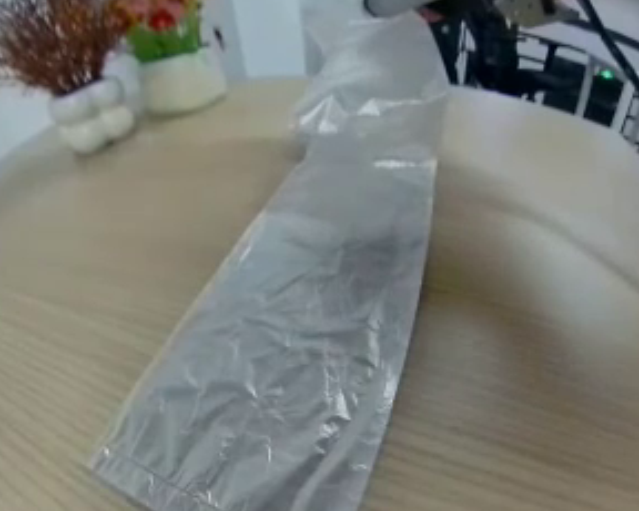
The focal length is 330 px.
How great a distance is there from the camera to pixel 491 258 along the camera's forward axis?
203 millimetres

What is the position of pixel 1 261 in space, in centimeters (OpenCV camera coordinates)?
(-26.2, -1.5, 20.5)

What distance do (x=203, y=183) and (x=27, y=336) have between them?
18.4 centimetres

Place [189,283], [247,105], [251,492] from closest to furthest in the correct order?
[251,492], [189,283], [247,105]

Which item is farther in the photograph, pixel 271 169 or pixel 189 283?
pixel 271 169

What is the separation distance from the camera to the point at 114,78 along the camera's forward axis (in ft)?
1.218

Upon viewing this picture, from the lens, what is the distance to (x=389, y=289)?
0.178 metres

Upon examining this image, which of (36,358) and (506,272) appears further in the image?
(506,272)

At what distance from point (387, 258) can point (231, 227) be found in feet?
0.325

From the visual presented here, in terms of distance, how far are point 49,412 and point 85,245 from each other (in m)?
0.144

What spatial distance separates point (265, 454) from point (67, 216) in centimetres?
27.5

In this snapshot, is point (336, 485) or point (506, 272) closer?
point (336, 485)

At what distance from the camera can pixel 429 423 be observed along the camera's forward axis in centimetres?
12.1

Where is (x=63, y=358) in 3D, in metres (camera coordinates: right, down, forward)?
(-0.130, 0.047, 0.132)

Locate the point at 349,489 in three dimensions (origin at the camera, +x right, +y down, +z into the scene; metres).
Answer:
(0.015, 0.077, 0.098)

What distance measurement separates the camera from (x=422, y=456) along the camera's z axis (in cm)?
11.0

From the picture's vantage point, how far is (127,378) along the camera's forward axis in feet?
0.416

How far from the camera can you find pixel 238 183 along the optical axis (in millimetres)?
272

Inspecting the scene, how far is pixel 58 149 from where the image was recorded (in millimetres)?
418

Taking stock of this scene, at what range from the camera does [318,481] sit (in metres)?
0.100

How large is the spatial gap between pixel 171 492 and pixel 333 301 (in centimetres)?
11.5

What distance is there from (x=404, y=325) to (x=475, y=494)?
3.07 inches

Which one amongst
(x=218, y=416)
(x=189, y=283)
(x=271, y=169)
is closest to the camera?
(x=218, y=416)
